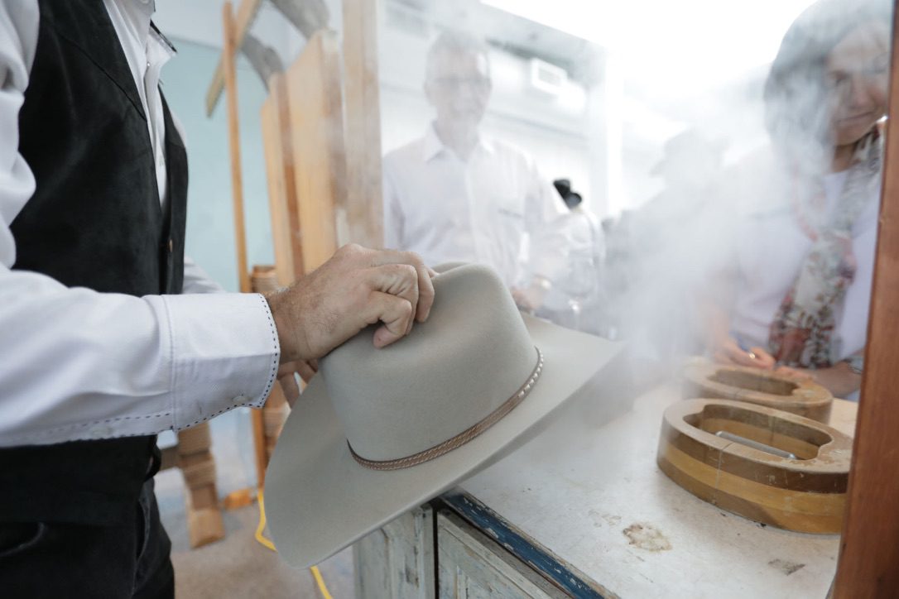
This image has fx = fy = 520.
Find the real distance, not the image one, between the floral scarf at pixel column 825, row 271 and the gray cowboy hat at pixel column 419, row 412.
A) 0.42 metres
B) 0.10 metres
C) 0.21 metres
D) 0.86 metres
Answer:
D)
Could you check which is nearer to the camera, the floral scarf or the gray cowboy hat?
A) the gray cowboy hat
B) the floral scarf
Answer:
A)
